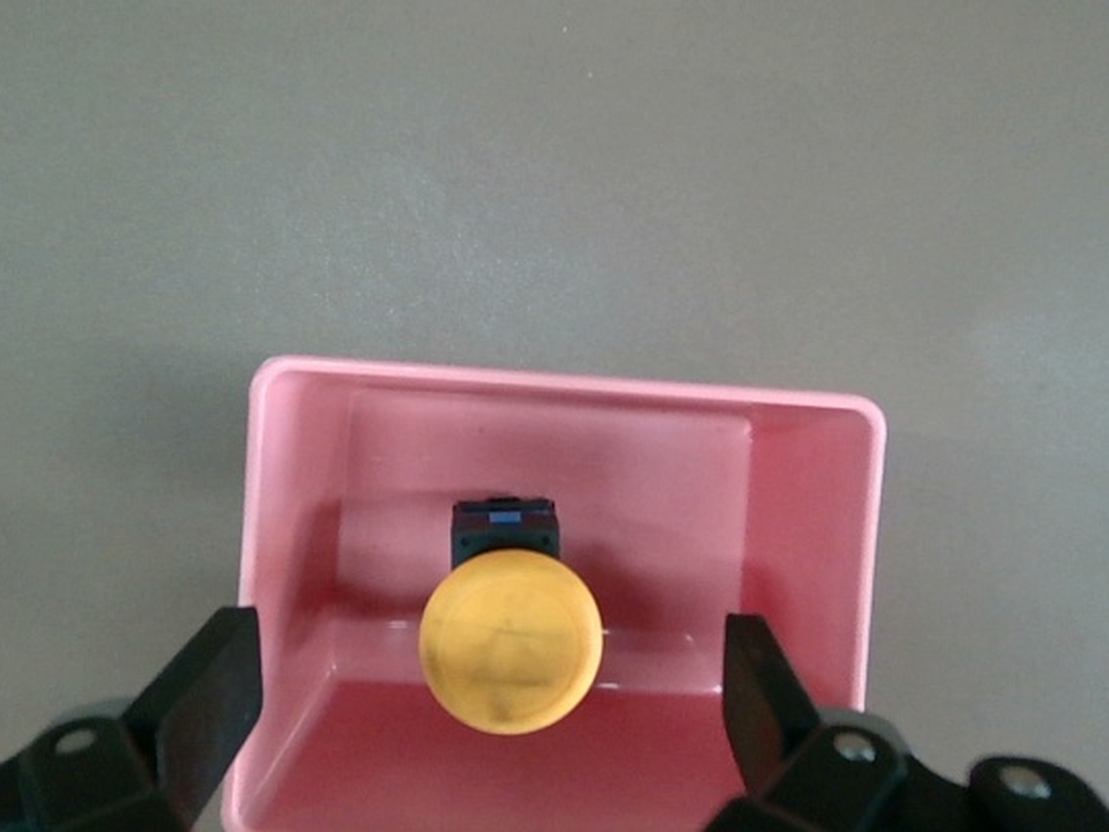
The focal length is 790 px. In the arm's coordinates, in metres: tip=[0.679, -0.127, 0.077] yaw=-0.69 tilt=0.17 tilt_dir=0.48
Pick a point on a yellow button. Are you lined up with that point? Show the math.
Yellow button: pixel (510, 647)
Going straight down, the gripper lands at: (499, 632)
Error right in the picture ≈ 0.003 m
Error up in the picture ≈ -0.003 m
Picture right, in the arm's axes = (cos(yaw), sin(yaw)) = (cos(-0.69), sin(-0.69)) = (0.771, -0.637)
Picture up, in the arm's axes = (-sin(yaw), cos(yaw)) = (0.637, 0.771)
Move = error right × picture right + error up × picture up = 0.003 × (0.771, -0.637) + (-0.003) × (0.637, 0.771) = (0.000, -0.004) m
Target = tip + move = (0.679, -0.127) + (0.000, -0.004) = (0.679, -0.131) m
Distance to move = √(0.000² + (-0.004)²) = 0.004 m
Lined up (within 0.02 m)? 0.004 < 0.02, so yes
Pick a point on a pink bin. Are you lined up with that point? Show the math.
Pink bin: pixel (812, 465)
Going straight down, the gripper lands at: (499, 632)
Error right in the picture ≈ 0.084 m
Error up in the picture ≈ 0.028 m
Picture right, in the arm's axes = (cos(yaw), sin(yaw)) = (cos(-0.69), sin(-0.69)) = (0.771, -0.637)
Picture up, in the arm's axes = (-sin(yaw), cos(yaw)) = (0.637, 0.771)
Move = error right × picture right + error up × picture up = 0.084 × (0.771, -0.637) + 0.028 × (0.637, 0.771) = (0.083, -0.032) m
Target = tip + move = (0.679, -0.127) + (0.083, -0.032) = (0.762, -0.159) m
Distance to move = √(0.083² + (-0.032)²) = 0.089 m
Lined up (within 0.02 m)? 0.089 ≥ 0.02, so no
